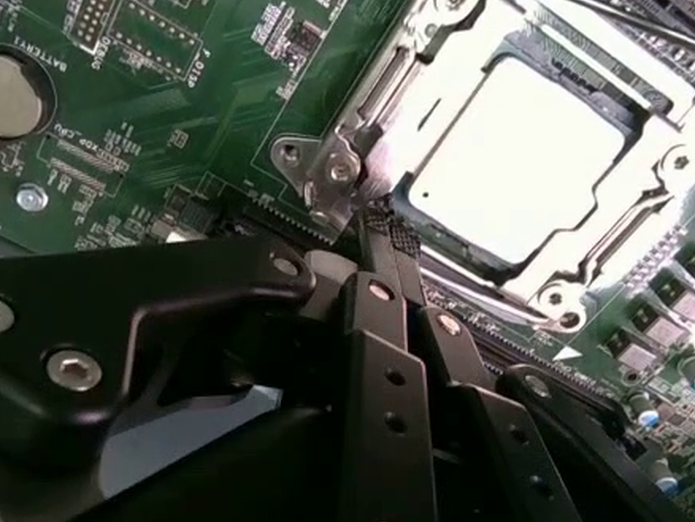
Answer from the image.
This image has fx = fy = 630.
[request] What's the distance from my viewpoint to point (326, 19)? Tell me briefly.
[reply] The camera is separated from point (326, 19) by 5.7 inches.
[request] What's the as-the-crow-flies distance from point (514, 113) to point (326, 19)? Tell me briefly.
[reply] Straight-line distance, point (514, 113) to point (326, 19): 1.9 inches.
[request] Guess how far point (541, 5) is from the lens. Answer in a sentence.
[reply] As far as I can tell, point (541, 5) is 5.6 inches from the camera.
[request] Depth of point (514, 113) from the viewer? Tell me briefly.
[reply] In camera coordinates, point (514, 113) has a depth of 5.8 inches.
[request] Could you tell me how far apart point (2, 205) and point (581, 262) really are? Tell me briefly.
[reply] From point (2, 205) to point (581, 262) it is 6.2 inches.
[request] How much is the distance from point (541, 5) to point (432, 232)? Answer in a sentence.
[reply] The real-world distance between point (541, 5) and point (432, 232) is approximately 2.3 inches.
[request] What depth does the camera see point (646, 229) at? Tell me briefly.
[reply] The camera is separated from point (646, 229) by 6.5 inches.
[request] How far does the camera sit from point (2, 205)? Answer in a sentence.
[reply] From the viewpoint of this photo, point (2, 205) is 6.5 inches away.
